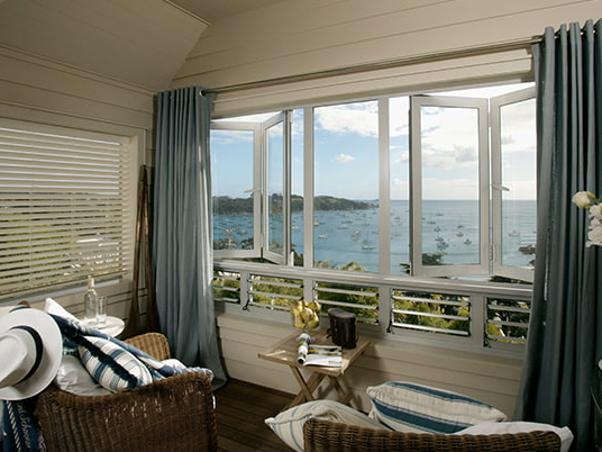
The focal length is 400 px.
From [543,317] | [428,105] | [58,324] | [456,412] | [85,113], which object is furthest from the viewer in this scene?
[85,113]

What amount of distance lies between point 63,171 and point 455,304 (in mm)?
2816

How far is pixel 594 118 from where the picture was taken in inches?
73.0

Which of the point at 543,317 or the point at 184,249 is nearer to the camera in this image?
the point at 543,317

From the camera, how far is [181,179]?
321 cm

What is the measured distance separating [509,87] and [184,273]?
8.49 feet

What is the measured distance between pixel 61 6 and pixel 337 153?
197cm

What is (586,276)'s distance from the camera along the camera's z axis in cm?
183

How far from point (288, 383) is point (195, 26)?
2814mm

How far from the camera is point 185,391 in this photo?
164 cm

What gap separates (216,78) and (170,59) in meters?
0.43

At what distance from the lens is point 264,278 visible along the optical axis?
3.20 metres

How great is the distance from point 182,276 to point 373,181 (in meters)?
1.64

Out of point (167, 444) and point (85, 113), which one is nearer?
point (167, 444)

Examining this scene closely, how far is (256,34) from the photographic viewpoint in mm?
2982

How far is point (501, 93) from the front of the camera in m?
2.31

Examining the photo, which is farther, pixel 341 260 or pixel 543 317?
pixel 341 260

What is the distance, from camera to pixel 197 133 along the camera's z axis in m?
3.15

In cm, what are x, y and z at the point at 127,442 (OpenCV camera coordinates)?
(-66, 83, 155)

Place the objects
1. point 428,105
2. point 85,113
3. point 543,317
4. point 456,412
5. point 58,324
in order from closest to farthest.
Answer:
point 456,412 < point 58,324 < point 543,317 < point 428,105 < point 85,113

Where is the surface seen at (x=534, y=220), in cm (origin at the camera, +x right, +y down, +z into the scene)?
(131, -3, 219)

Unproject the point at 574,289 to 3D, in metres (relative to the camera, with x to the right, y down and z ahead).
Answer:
(1.32, 0.31, 1.88)

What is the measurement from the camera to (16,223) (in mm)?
2632
